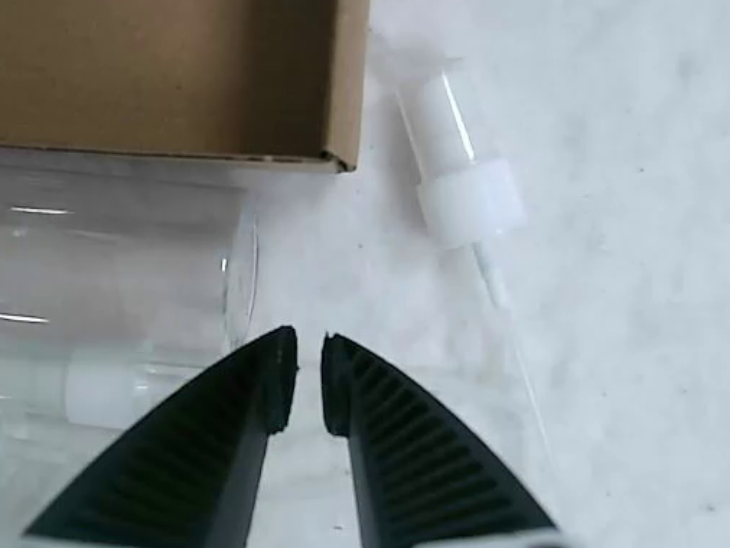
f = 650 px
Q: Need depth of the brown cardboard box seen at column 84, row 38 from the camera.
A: Its depth is about 17.2 cm.
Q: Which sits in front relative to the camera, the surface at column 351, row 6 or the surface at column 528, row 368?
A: The nearer one is the surface at column 351, row 6.
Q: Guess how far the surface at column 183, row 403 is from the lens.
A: Its depth is about 11.2 cm.
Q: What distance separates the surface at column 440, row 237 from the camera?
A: I'd say 17.2 cm.
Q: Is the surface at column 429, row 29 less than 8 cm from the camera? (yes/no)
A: no
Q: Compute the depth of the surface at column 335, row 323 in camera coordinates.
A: The surface at column 335, row 323 sits about 18.1 cm away.
